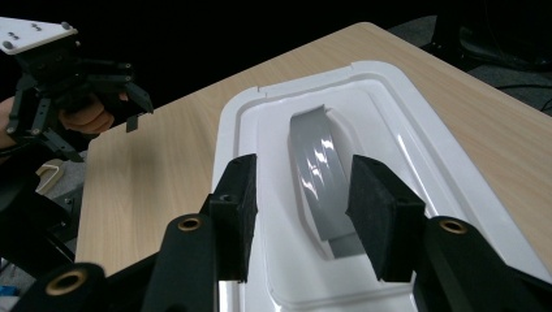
Along the viewing direction, how far away is the grey arched handle near (318, 176)? Report lengths in cm. A rough figure will do.
=> around 17 centimetres
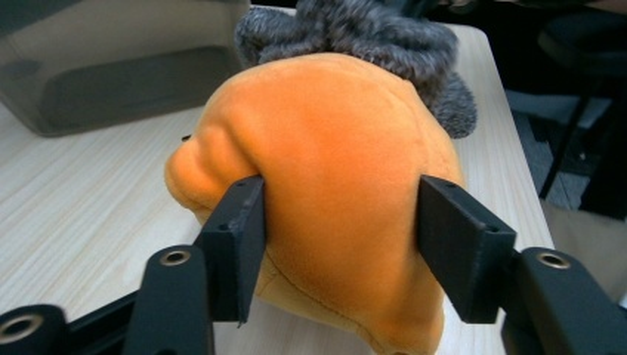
Along the viewing direction, how far away is the orange plush near (326, 193)? Report lengths in cm. A rough figure will do.
=> around 9 centimetres
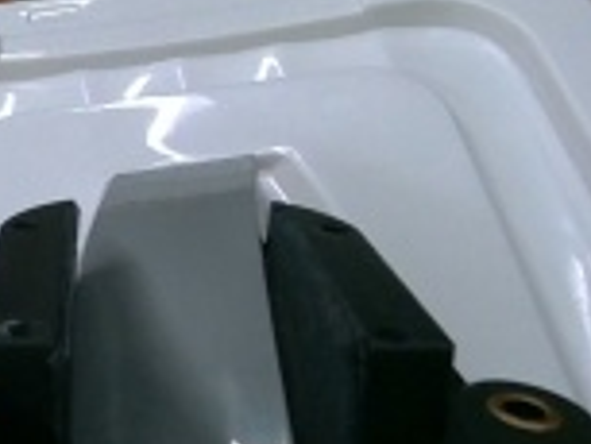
Along the viewing direction, how far away is pixel (160, 368)? Report lengths in cm. A rough figure will do.
=> around 8 centimetres
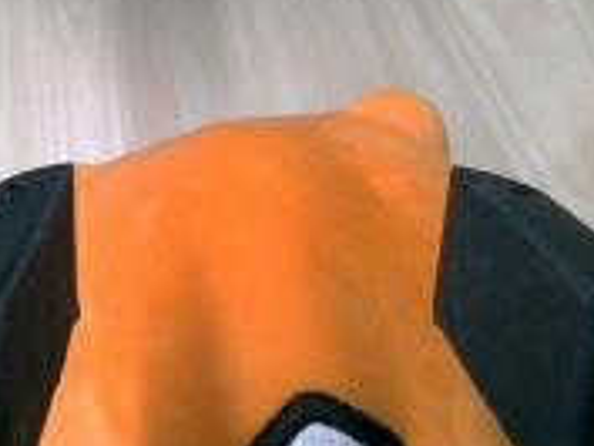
Along the viewing direction, how far away is pixel (300, 1)? Report lengths in cm. A rough figure will do.
=> around 31 centimetres
